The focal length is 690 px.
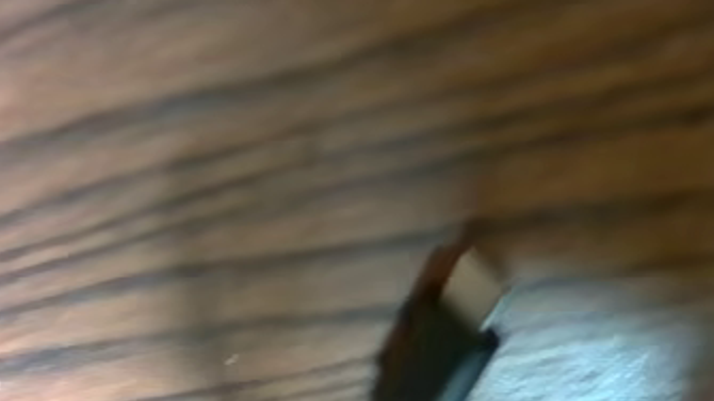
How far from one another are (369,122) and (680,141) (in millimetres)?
36

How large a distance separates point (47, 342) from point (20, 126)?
1.34 inches

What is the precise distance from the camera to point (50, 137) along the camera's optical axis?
9.6 cm

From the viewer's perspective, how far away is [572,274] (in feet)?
0.276

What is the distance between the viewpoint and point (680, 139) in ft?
0.244

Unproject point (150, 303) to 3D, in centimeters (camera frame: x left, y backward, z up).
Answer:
(2.9, -10.3, -1.5)

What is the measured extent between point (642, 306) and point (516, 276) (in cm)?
1.7

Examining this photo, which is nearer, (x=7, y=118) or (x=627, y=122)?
(x=627, y=122)

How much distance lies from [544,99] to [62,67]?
0.190ft

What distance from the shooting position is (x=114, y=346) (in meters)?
0.108

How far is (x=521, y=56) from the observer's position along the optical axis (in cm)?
7.6

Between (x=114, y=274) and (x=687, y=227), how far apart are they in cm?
7.7

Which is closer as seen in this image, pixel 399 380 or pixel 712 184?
pixel 712 184

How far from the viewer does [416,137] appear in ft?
0.271

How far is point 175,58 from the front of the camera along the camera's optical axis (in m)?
0.087

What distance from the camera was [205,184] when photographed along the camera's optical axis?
0.303ft

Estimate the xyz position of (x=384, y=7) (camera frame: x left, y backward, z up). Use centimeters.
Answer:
(-0.3, -7.7, 2.1)

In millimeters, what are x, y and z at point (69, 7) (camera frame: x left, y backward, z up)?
(32, -88, 22)

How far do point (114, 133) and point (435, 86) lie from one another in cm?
4.1

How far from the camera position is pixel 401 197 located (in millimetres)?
86

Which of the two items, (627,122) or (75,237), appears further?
(75,237)
